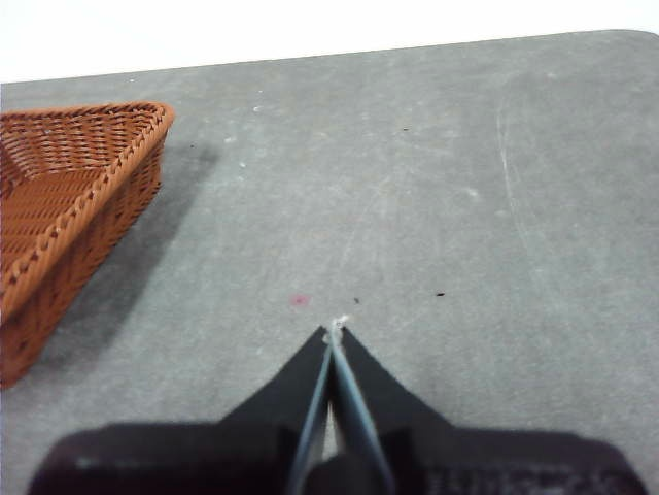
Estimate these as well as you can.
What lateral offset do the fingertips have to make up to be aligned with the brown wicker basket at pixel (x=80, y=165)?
I'd say 238 mm to the left.
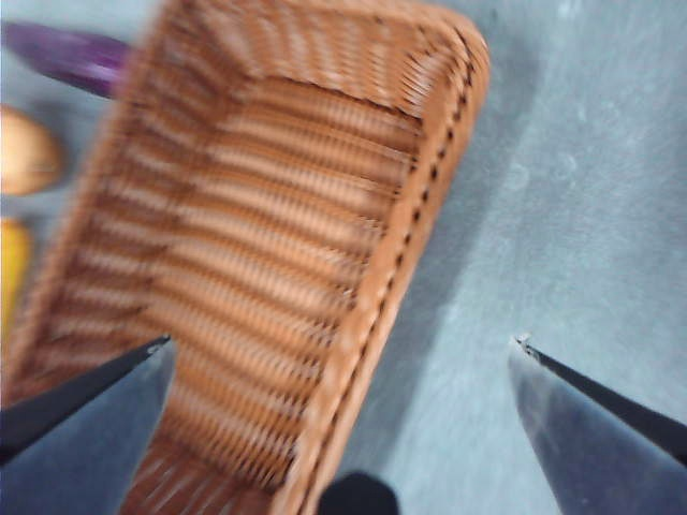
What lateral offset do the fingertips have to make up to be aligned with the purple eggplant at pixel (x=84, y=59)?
I'd say 172 mm to the left.
